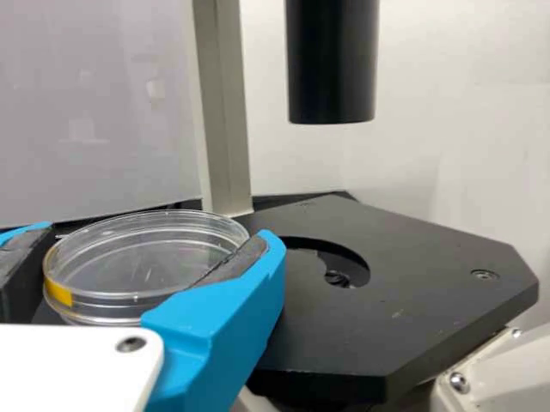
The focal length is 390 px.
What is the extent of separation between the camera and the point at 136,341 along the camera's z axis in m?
0.07

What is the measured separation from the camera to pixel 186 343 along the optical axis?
0.230ft

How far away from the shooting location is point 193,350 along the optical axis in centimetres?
7.0

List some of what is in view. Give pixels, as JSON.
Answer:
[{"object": "condenser tube", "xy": [332, 68]}]
